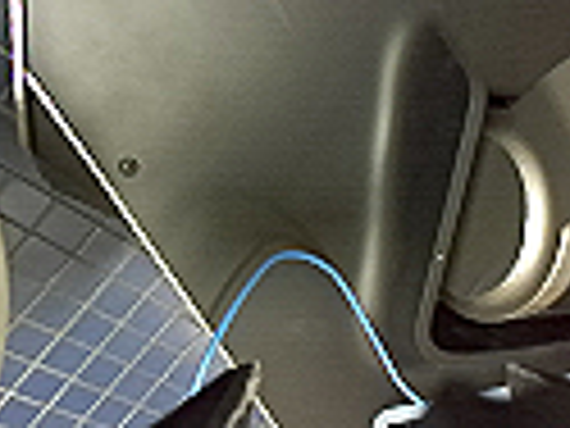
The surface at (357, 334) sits 26.9 centimeters from the camera.
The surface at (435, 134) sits 22.7 centimeters from the camera.
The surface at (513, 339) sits 29.2 centimeters from the camera.
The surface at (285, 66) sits 22.2 centimeters from the camera.
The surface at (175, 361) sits 60.8 centimeters from the camera.
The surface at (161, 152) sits 21.1 centimeters from the camera.
